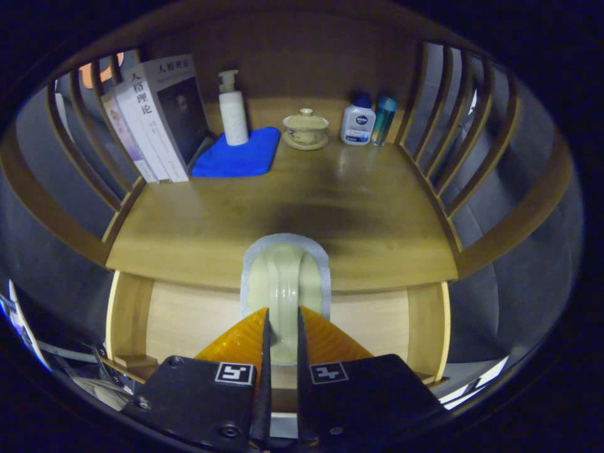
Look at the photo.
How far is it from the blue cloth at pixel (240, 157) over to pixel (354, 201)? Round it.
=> 21 centimeters
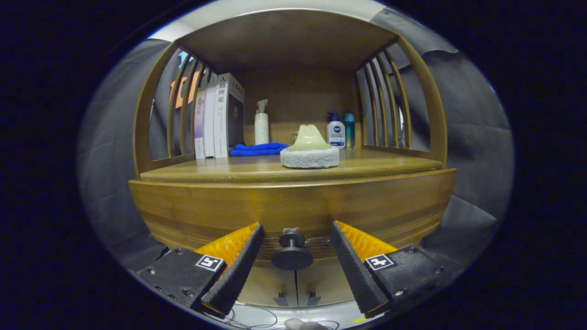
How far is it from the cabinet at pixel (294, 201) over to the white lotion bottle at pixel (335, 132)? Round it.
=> 39 centimeters
